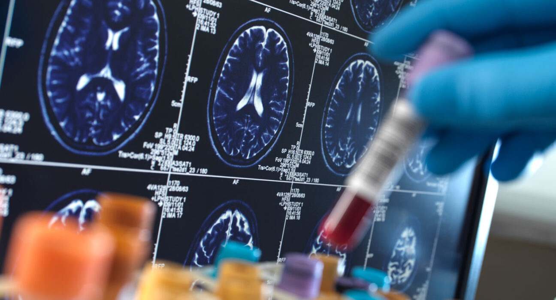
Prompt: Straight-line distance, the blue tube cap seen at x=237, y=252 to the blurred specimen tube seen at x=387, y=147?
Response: They're about 9.8 centimeters apart.

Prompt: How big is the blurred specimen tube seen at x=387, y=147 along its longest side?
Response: It comes to about 8.4 centimeters.

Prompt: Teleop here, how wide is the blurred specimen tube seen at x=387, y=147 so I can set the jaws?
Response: Just about 1.3 centimeters.

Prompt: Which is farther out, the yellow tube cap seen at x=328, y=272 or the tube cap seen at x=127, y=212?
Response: Farther: the yellow tube cap

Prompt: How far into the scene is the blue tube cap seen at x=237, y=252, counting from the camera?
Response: Depth: 34.5 centimeters.

